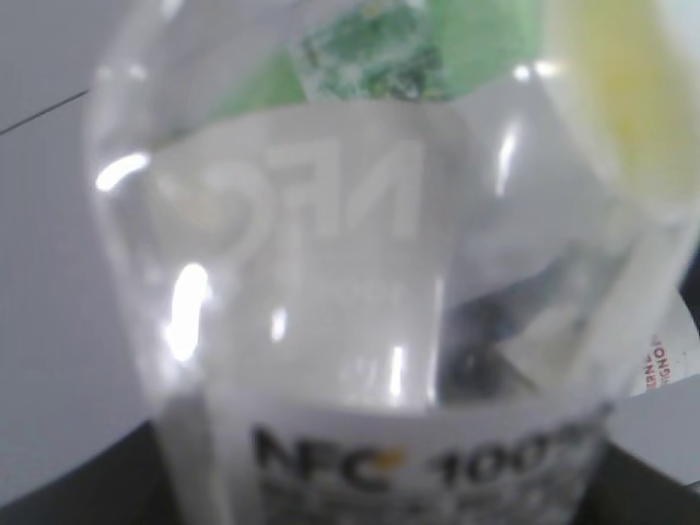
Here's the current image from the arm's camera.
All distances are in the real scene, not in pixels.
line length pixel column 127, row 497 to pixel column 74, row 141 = 10.3 in
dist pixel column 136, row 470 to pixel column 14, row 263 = 10.2 in
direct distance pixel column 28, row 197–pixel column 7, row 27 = 3.5 in
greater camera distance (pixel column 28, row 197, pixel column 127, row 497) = Pixel column 28, row 197
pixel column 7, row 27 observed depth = 11.1 in
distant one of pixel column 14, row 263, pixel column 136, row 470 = Pixel column 14, row 263
